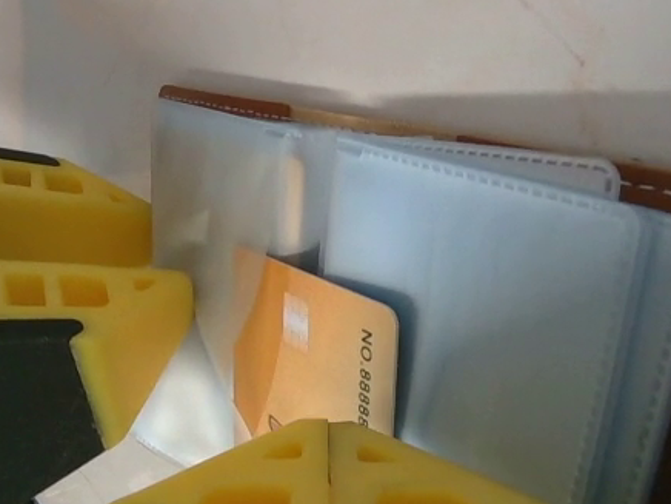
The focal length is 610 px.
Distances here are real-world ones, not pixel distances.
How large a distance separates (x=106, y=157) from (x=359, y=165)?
0.13 m

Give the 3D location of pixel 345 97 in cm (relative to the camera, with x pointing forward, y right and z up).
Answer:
(12.1, 0.2, 3.1)

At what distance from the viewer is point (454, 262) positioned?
9.2 centimetres

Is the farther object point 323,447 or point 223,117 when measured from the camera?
point 223,117

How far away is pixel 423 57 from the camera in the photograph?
106mm

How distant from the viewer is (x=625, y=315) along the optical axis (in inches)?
3.00

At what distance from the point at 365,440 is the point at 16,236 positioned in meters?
0.12

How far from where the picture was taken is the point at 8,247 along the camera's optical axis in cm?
15.7

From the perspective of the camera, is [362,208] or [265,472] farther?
[362,208]

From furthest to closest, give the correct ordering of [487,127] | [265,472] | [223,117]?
[223,117]
[487,127]
[265,472]

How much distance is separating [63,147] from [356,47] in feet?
0.52

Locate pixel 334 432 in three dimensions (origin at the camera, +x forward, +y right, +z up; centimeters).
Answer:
(8.6, 0.0, -2.5)

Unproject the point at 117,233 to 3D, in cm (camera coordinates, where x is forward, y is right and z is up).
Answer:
(16.7, -6.1, 0.5)

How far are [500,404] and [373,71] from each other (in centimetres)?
6.4

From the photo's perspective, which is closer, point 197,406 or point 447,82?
point 447,82

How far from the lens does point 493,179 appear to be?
0.279ft

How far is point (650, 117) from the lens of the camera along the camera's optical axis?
0.265 feet

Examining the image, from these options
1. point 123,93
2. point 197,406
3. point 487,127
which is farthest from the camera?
point 123,93

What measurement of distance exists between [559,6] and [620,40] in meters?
0.01

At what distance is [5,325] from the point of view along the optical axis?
0.11 metres

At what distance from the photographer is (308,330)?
115mm

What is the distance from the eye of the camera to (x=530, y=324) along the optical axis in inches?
3.35

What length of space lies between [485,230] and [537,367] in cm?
2.0
